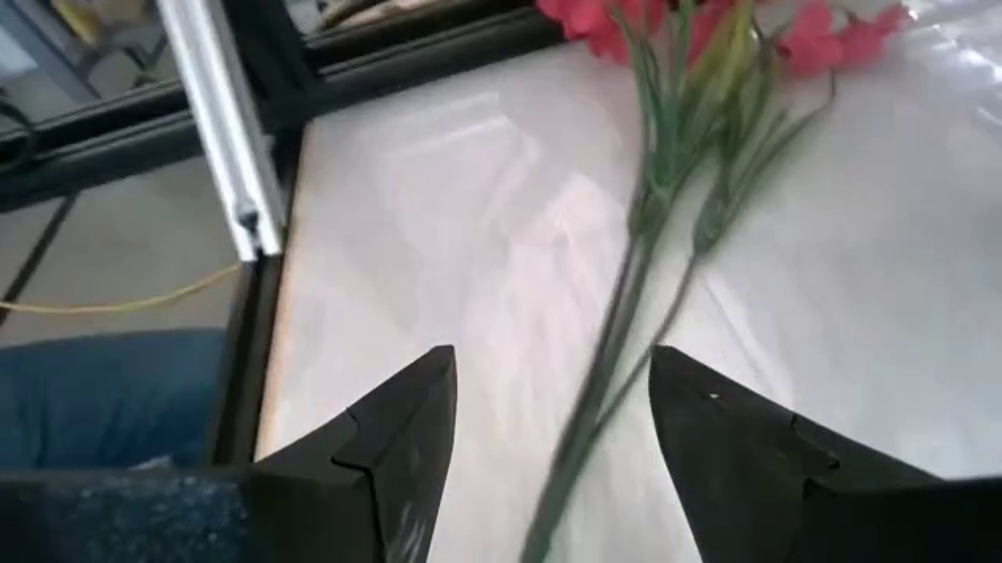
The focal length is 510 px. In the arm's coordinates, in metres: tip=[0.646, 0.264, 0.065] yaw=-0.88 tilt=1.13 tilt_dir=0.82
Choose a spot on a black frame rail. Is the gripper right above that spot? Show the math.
Black frame rail: at (157, 144)
Spot straight below the gripper: (588, 458)
Error right in the image ≈ -0.238 m
Error up in the image ≈ 0.210 m
Image right, in the arm's axes = (cos(yaw), sin(yaw)) = (cos(-0.88), sin(-0.88)) = (0.637, -0.771)
Image up, in the arm's axes = (-sin(yaw), cos(yaw)) = (0.771, 0.637)
Move = error right × image right + error up × image up = -0.238 × (0.637, -0.771) + 0.210 × (0.771, 0.637) = (0.010, 0.317) m
Goal = tip + move = (0.646, 0.264) + (0.010, 0.317) = (0.656, 0.581) m
Distance to move = √(0.010² + 0.317²) = 0.317 m
Lined up (within 0.02 m)? 0.317 ≥ 0.02, so no
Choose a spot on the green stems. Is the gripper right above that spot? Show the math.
Green stems: at (603, 368)
Spot straight below the gripper: (588, 458)
Error right in the image ≈ 0.007 m
Error up in the image ≈ 0.028 m
Image right, in the arm's axes = (cos(yaw), sin(yaw)) = (cos(-0.88), sin(-0.88)) = (0.637, -0.771)
Image up, in the arm's axes = (-sin(yaw), cos(yaw)) = (0.771, 0.637)
Move = error right × image right + error up × image up = 0.007 × (0.637, -0.771) + 0.028 × (0.771, 0.637) = (0.026, 0.012) m
Goal = tip + move = (0.646, 0.264) + (0.026, 0.012) = (0.672, 0.276) m
Distance to move = √(0.026² + 0.012²) = 0.029 m
Lined up (within 0.02 m)? 0.029 ≥ 0.02, so no
